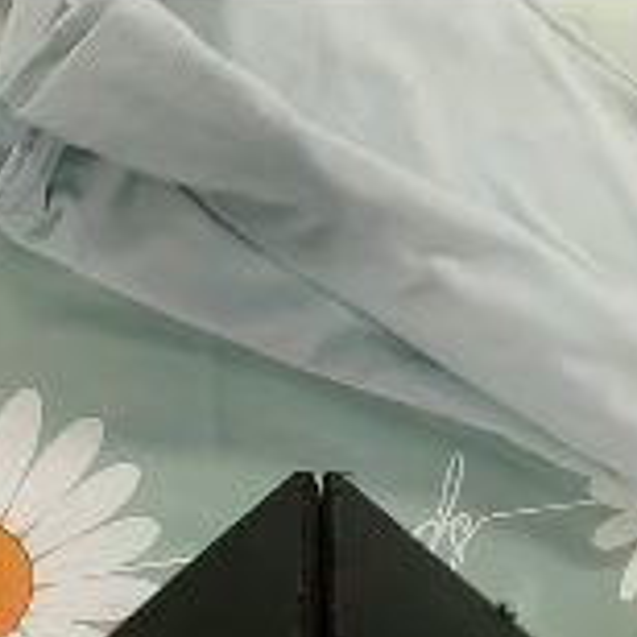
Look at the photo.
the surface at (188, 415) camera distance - 33.1 cm
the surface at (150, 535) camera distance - 32.0 cm
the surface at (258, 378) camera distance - 34.6 cm
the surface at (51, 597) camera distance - 30.2 cm
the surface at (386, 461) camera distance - 36.9 cm
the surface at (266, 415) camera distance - 34.6 cm
